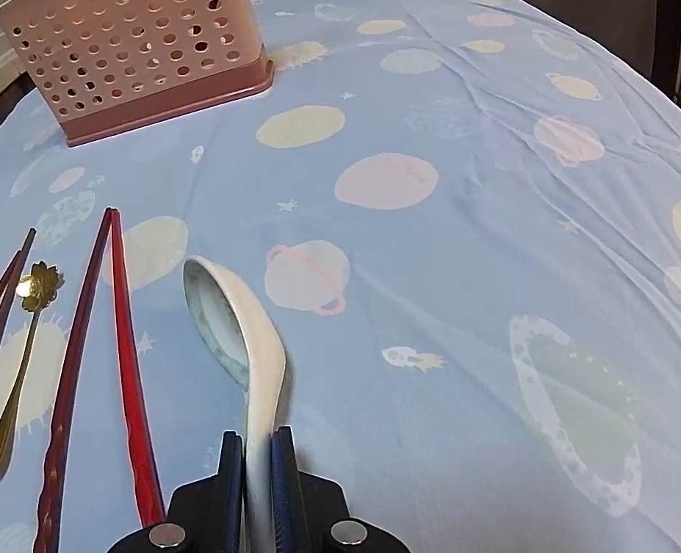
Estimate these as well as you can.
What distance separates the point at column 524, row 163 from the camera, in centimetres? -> 21 centimetres
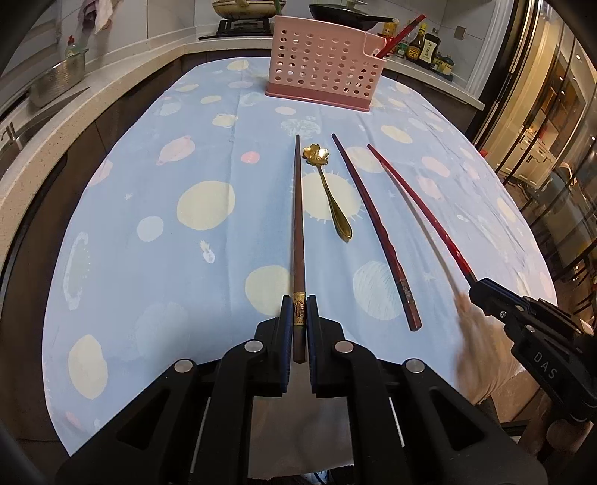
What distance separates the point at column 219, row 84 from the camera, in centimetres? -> 34 centimetres
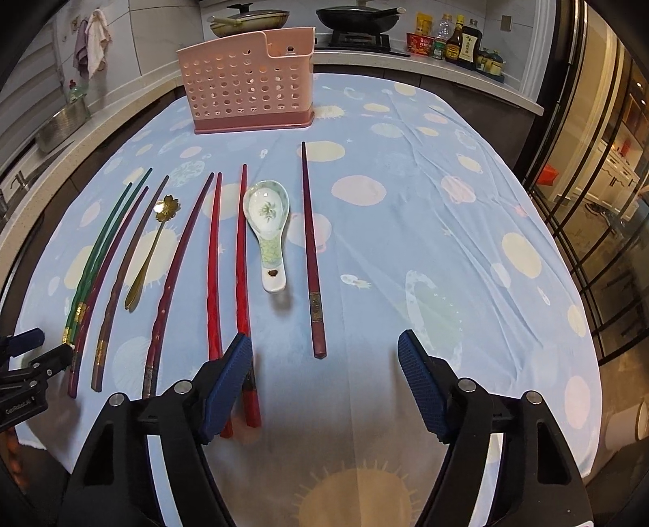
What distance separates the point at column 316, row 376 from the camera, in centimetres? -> 13 centimetres
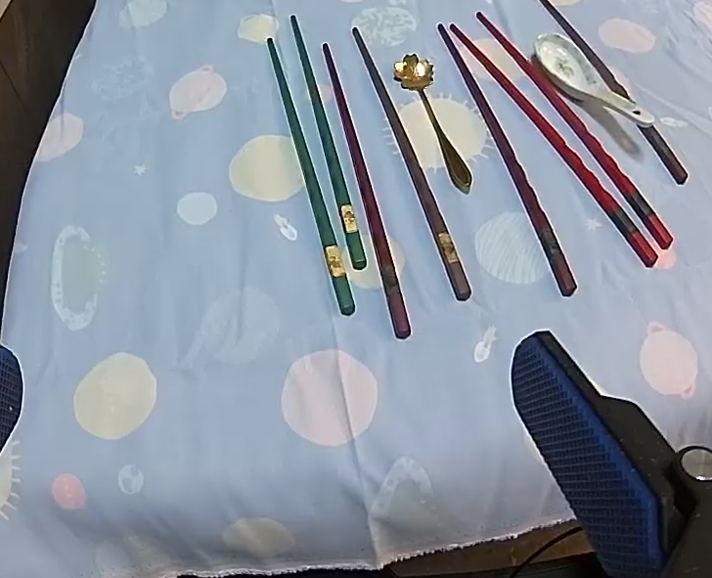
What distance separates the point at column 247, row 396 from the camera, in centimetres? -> 29 centimetres
